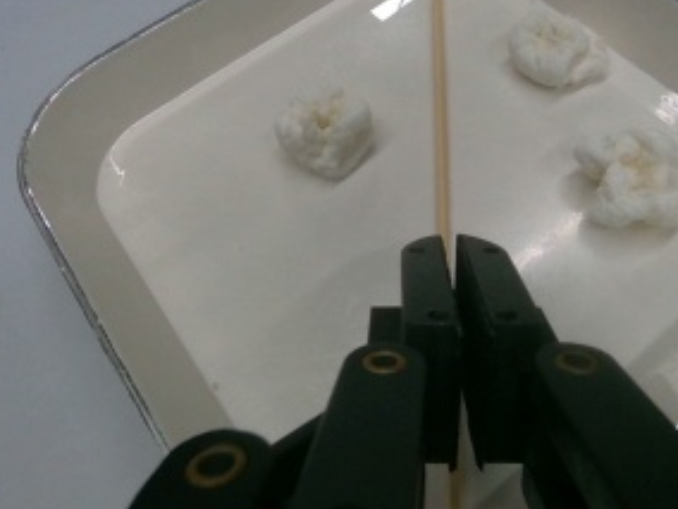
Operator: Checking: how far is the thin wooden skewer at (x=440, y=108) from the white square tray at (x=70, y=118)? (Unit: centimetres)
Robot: 9.5 cm.
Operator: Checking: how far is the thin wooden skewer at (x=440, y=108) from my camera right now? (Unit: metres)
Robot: 0.136 m.
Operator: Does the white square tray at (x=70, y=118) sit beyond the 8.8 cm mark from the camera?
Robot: Yes.
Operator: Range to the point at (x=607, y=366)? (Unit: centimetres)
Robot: 6.4 cm.
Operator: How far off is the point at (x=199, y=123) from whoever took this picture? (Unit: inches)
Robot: 5.8 in.
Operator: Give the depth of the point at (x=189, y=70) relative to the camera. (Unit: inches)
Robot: 5.9 in.
